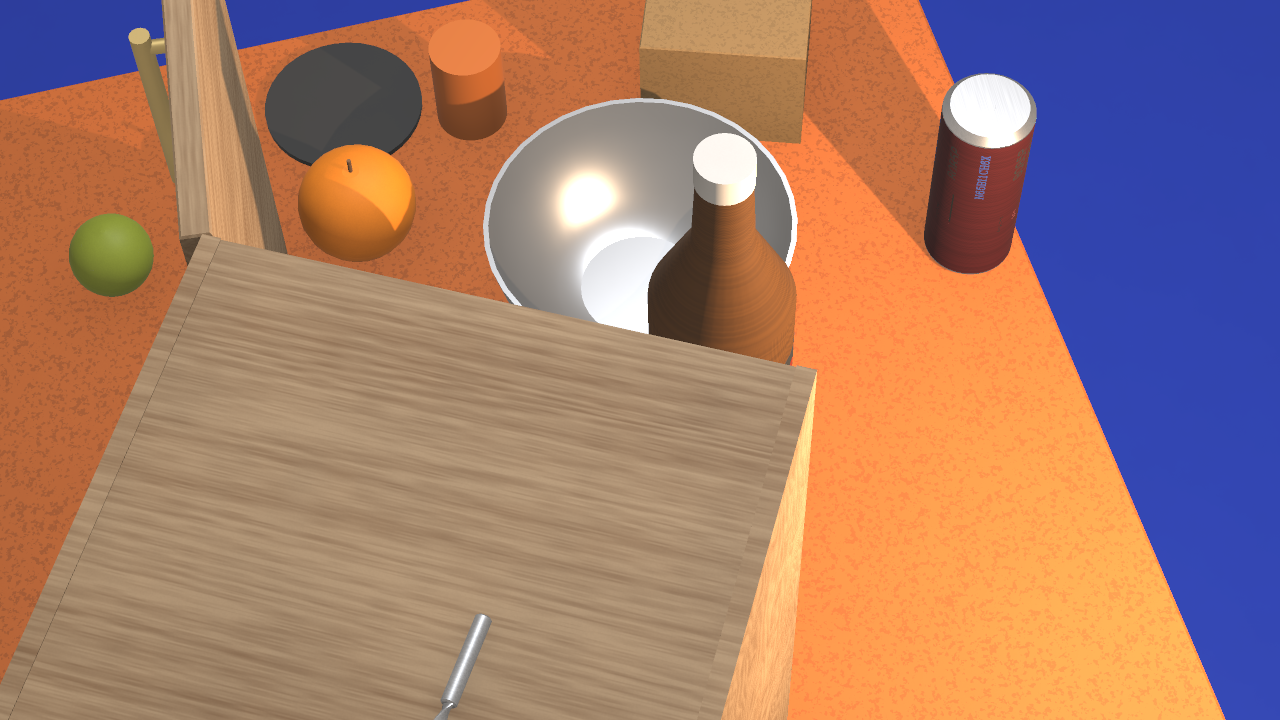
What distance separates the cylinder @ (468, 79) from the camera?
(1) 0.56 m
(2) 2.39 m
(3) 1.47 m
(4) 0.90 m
3
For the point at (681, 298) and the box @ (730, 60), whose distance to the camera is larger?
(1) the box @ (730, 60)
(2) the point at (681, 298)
1
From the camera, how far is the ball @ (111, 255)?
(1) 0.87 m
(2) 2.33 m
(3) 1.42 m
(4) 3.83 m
3
